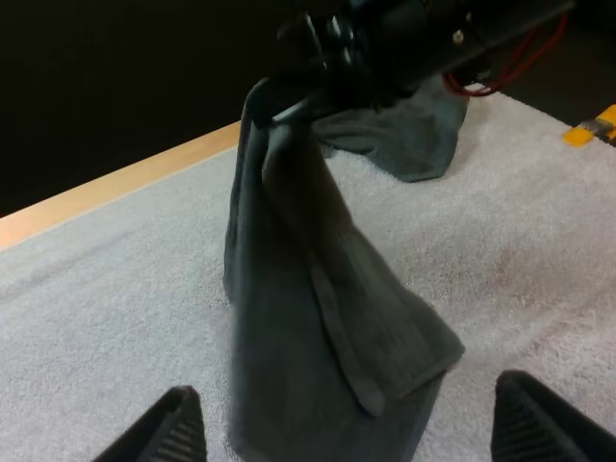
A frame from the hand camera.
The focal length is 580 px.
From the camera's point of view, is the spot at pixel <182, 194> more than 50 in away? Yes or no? No
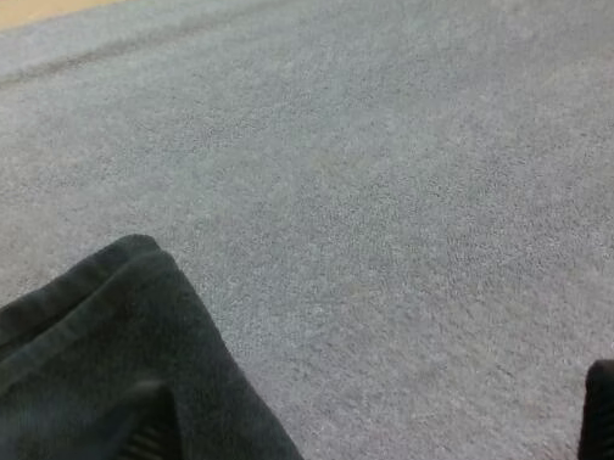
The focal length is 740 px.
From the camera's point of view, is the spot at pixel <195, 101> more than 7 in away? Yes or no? Yes
